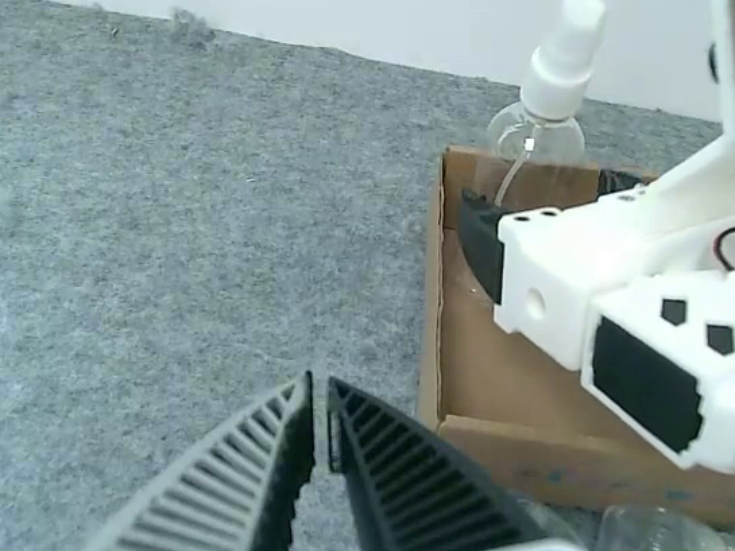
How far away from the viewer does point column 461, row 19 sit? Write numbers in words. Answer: four hundred seventeen millimetres
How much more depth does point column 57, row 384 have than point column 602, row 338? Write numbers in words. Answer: ninety-eight millimetres
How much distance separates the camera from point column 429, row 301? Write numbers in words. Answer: two hundred forty-nine millimetres
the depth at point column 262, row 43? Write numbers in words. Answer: four hundred fifty millimetres
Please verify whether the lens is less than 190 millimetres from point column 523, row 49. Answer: nope
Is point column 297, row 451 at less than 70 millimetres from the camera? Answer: nope
